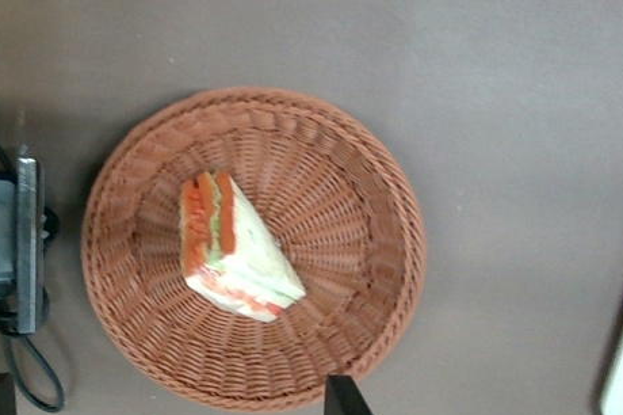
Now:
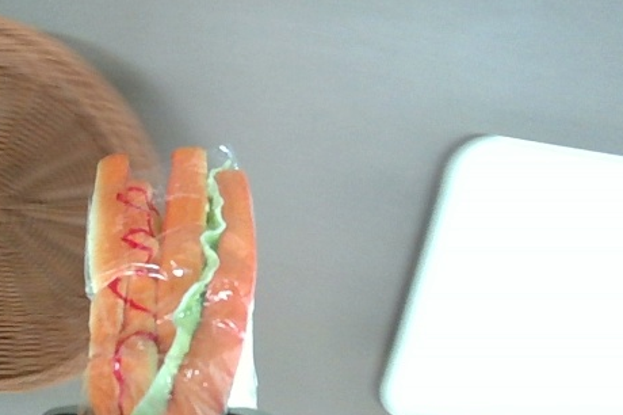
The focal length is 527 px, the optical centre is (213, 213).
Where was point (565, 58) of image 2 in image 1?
out of view
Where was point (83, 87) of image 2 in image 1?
[365, 146]
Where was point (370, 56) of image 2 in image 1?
[595, 107]
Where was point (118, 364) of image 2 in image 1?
moved
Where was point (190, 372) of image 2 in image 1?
moved
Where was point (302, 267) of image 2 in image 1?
[524, 296]
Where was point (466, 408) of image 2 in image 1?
out of view
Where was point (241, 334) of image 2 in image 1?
moved
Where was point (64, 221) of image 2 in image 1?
[316, 260]
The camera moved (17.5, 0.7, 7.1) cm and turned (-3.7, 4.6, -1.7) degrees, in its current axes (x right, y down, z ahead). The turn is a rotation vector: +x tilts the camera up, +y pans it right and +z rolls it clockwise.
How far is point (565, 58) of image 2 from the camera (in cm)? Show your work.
Same point in image 1: out of view, so can't triangulate
Estimated depth ≈ 39.0 cm
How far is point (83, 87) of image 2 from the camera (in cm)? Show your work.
Same point in image 1: (365, 146)
Lens distortion: small
Without the rotation = (365, 146) rotated by (3.7, -4.6, 1.7) degrees = (324, 117)
Parallax in x = 324 - 83 = 241 px
Pixels from centre = 324 - 213 = 111 px
Depth = (focal length * move right - pixels from centre * move ahead) / parallax = (527 * 17.5 - 111 * 7.1) / 241 = (9222.5 - 788.1) / 241 = 8434.4 / 241 = 35.0 cm
